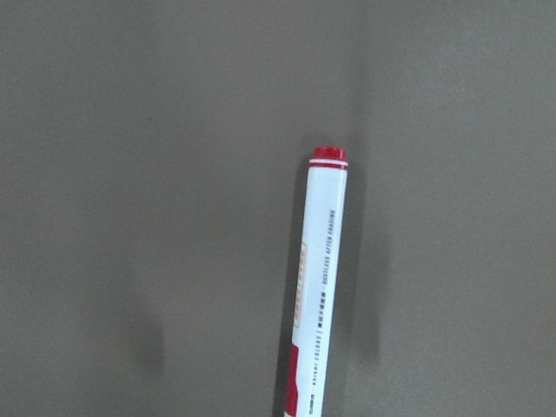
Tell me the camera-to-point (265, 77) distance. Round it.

The camera is 0.17 m from point (265, 77).

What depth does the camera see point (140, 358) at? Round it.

That's 0.17 m.

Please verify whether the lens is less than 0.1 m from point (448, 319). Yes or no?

No

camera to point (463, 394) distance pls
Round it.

Close to 0.18 m.

